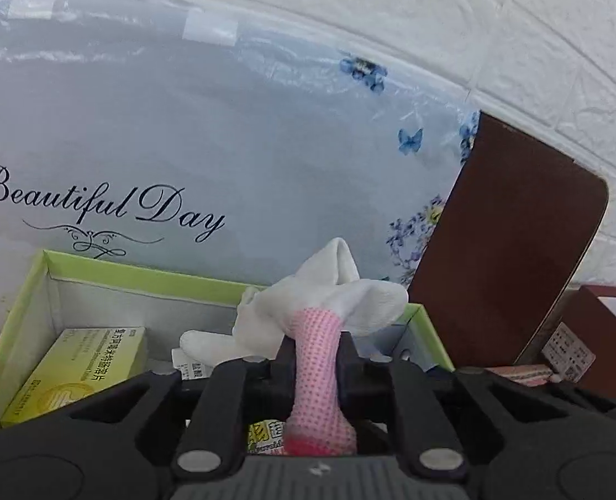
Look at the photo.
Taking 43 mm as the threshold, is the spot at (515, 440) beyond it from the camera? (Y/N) Y
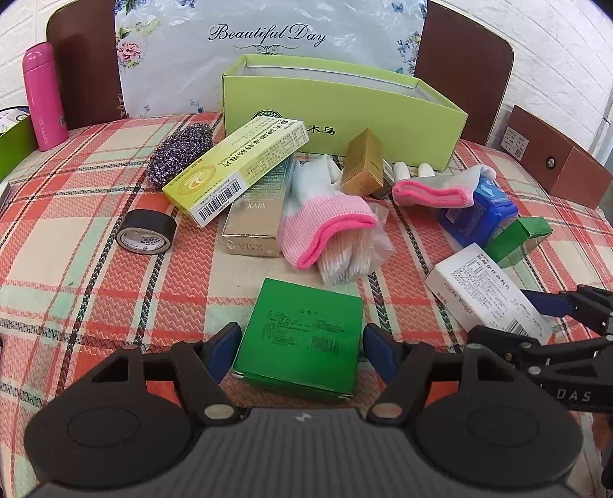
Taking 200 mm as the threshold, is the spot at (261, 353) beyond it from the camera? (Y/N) N
